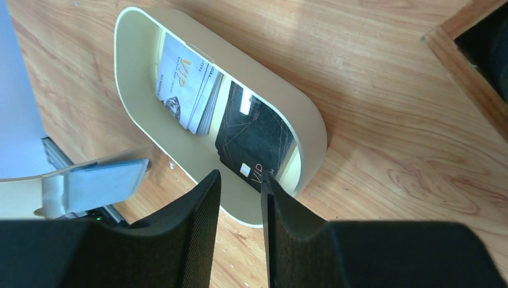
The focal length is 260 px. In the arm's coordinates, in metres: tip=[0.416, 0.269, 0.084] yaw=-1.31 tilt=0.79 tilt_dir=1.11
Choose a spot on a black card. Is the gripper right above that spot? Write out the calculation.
Black card: pixel (254, 136)
Where the gripper would land: (283, 150)
Gap right in the image ≈ -0.026 m
Gap up in the image ≈ 0.005 m
Image right, in the arm's axes = (cos(yaw), sin(yaw)) = (cos(-1.31), sin(-1.31)) = (0.258, -0.966)
Image up, in the arm's axes = (-sin(yaw), cos(yaw)) = (0.966, 0.258)
Move = gap right · image right + gap up · image up = -0.026 · (0.258, -0.966) + 0.005 · (0.966, 0.258) = (-0.002, 0.026) m
New position = tip + move = (0.416, 0.269) + (-0.002, 0.026) = (0.414, 0.295) m
Length of the move = √((-0.002)² + 0.026²) = 0.026 m
Lined up (within 0.02 m)? 0.026 ≥ 0.02, so no
